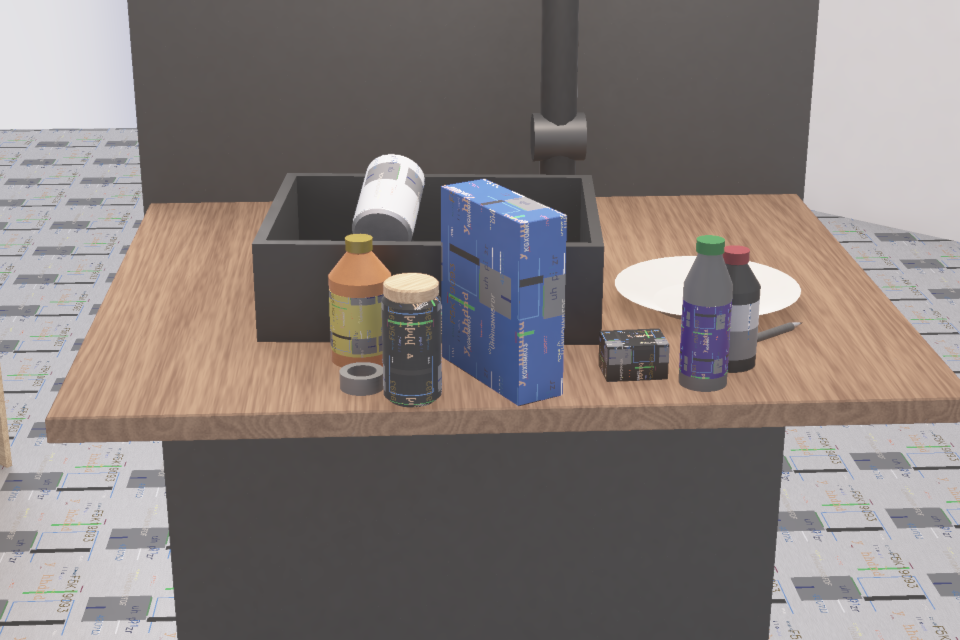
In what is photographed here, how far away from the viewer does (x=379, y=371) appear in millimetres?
1675

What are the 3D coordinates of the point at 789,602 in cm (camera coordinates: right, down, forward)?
(57.5, 52.5, 288.4)

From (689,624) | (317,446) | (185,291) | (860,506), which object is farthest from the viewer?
(860,506)

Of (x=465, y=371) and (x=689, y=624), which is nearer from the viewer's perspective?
(x=465, y=371)

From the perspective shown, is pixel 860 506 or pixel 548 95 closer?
pixel 548 95

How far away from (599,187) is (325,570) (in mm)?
784

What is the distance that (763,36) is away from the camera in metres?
2.292

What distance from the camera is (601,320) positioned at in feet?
5.866

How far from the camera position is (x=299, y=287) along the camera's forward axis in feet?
5.842

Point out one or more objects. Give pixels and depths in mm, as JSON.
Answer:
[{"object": "bottle", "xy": [706, 319], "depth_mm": 1643}, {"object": "box", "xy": [503, 289], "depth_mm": 1616}]

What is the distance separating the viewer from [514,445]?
8.225 ft

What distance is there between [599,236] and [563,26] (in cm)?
46.6

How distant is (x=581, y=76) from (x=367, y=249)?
0.713 metres

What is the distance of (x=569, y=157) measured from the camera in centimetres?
220.3

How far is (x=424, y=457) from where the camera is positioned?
250.5cm

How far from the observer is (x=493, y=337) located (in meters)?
1.653

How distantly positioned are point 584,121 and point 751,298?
0.575 meters

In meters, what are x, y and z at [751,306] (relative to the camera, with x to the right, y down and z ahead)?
(0.297, -0.015, 1.699)
